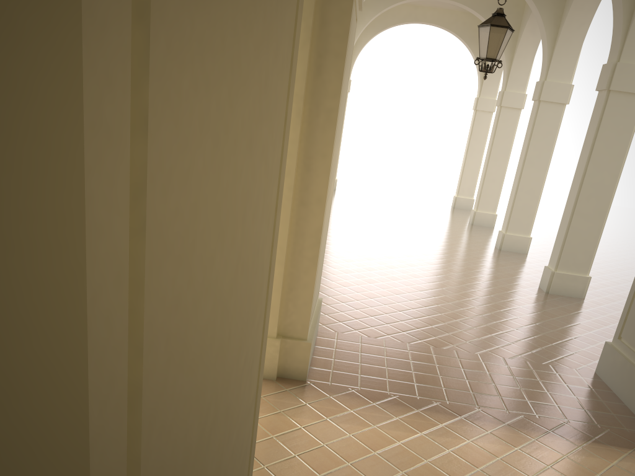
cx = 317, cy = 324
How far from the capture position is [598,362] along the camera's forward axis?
674 cm

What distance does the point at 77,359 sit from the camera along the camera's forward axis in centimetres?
55

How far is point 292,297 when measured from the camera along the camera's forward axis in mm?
5250

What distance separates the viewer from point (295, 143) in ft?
15.3

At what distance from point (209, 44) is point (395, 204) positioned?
64.1 feet

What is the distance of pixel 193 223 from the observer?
2.78 ft

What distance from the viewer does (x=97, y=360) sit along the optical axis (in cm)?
57

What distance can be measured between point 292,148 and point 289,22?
10.8 ft

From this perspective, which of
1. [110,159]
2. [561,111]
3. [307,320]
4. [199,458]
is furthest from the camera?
[561,111]

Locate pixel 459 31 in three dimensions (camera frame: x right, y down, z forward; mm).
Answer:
(4961, -10273, 19012)

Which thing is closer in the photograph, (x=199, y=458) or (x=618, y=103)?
(x=199, y=458)

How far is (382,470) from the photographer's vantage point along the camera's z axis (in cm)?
423

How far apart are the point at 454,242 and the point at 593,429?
9214 mm

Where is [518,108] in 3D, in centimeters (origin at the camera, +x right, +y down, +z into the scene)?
(600, -644, 1620)

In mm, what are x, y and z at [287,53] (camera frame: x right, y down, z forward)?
(-83, -749, 1500)

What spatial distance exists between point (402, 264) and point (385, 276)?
1246mm

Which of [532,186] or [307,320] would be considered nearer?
[307,320]

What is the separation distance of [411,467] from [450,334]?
3.37 m

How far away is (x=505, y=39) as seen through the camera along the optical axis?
7.30 meters

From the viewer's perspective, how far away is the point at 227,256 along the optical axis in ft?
3.71

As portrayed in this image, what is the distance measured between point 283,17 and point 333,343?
5274mm

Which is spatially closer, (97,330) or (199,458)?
(97,330)

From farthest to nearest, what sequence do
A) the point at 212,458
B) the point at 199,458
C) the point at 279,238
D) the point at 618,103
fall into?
the point at 618,103
the point at 279,238
the point at 212,458
the point at 199,458
